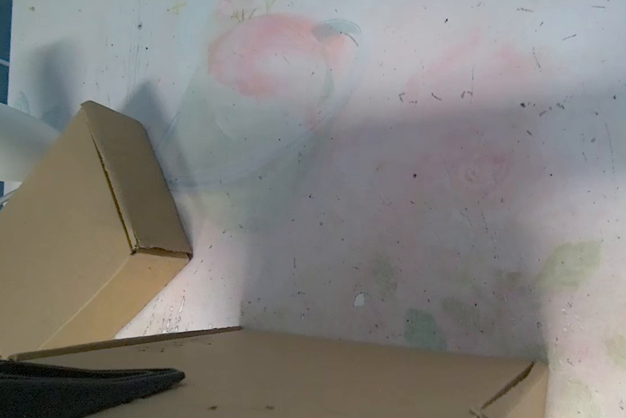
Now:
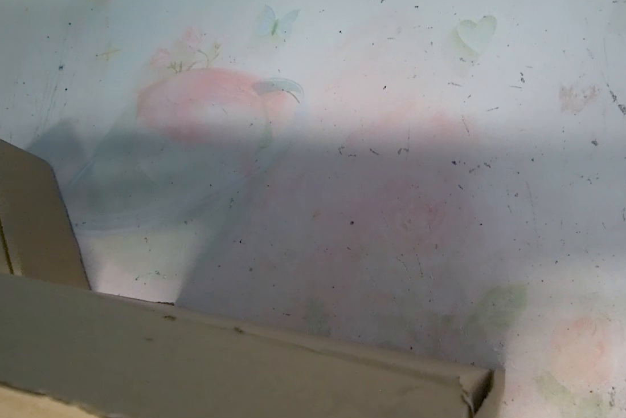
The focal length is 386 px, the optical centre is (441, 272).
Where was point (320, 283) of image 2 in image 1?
[385, 237]
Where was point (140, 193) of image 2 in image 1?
[219, 150]
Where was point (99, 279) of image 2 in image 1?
[193, 232]
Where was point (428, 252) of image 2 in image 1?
[492, 206]
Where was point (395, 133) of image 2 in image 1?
[458, 74]
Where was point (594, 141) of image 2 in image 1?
out of view
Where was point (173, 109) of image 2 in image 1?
[239, 62]
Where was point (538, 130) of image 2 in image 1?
[623, 60]
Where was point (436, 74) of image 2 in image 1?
out of view
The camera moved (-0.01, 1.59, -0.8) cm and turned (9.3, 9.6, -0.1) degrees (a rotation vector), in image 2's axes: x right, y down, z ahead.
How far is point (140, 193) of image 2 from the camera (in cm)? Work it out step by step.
In image 1: (219, 150)
Lens distortion: small, but non-square pixels can throw off triangulation
Depth by eye ≈ 36.6 cm
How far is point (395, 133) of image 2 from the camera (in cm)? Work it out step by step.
In image 1: (458, 74)
Lens distortion: small, but non-square pixels can throw off triangulation
Depth by eye ≈ 32.6 cm
